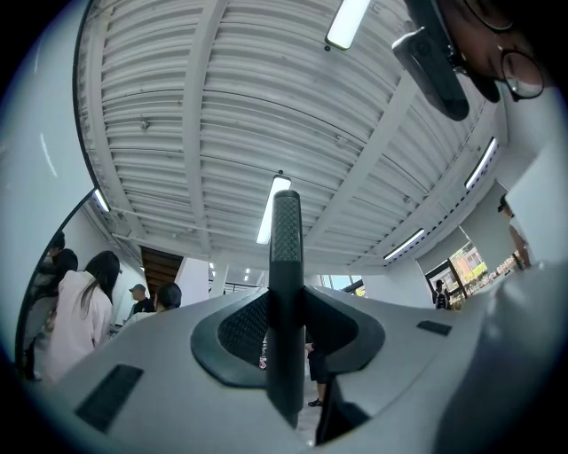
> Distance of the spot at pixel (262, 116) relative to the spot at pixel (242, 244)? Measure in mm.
about 2222 mm
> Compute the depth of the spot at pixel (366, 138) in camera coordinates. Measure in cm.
about 116.8 cm
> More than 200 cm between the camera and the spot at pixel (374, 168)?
no
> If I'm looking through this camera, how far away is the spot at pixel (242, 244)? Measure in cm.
about 262.6 cm
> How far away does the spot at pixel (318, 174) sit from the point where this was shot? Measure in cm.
about 153.1 cm
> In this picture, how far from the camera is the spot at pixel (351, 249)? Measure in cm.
about 288.0 cm
